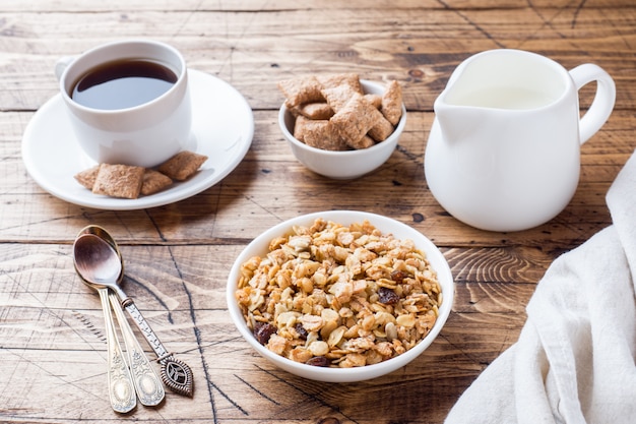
In this photo, of the white saucer at (207, 130) and the white milk jug at (511, 138), the one closer to the camera is the white milk jug.
The white coffee cup at (131, 122) is at a depth of 0.747 metres.
The white ceramic bowl at (344, 219) has a depth from the camera of 0.718 metres.
